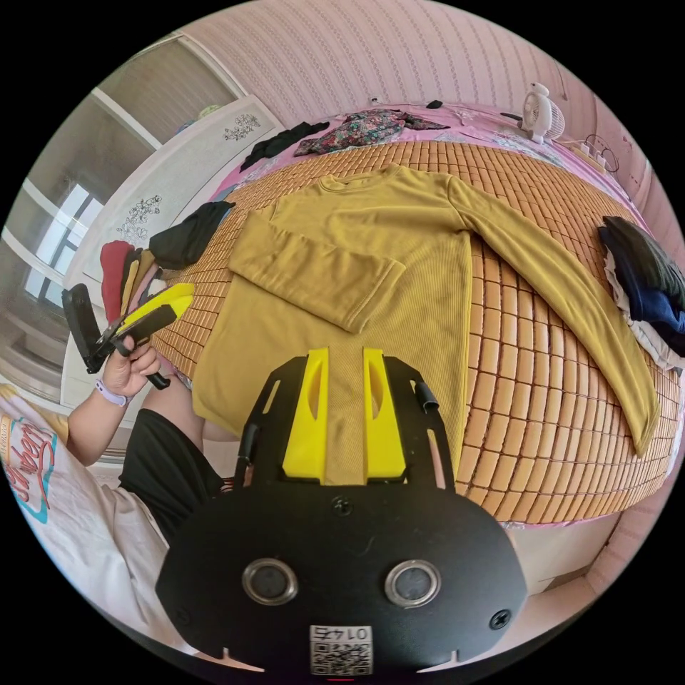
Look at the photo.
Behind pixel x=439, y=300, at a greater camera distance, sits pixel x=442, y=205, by 4.6 cm.
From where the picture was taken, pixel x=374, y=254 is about 29.6 cm away.
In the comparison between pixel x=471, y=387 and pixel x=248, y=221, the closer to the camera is pixel x=471, y=387.
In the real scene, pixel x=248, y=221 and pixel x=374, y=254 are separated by 39.6 cm, point to point.
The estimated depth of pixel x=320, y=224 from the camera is 37.0 cm.
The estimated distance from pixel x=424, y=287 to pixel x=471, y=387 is 13.9 cm.
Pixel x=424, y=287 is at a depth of 24.6 cm.
